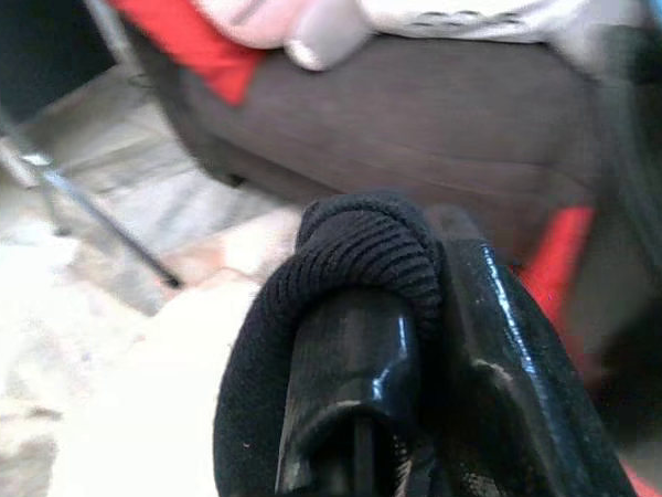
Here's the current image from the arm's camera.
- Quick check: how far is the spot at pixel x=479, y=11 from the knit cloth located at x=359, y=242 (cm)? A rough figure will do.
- roughly 67 cm
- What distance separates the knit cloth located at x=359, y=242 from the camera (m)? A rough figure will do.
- roughly 0.06 m
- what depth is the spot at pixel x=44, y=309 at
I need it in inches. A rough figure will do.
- roughly 40 in
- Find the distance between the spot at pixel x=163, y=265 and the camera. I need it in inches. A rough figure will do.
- roughly 38 in
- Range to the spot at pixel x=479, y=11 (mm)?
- roughly 614 mm
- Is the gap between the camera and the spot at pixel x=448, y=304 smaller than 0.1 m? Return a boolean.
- true
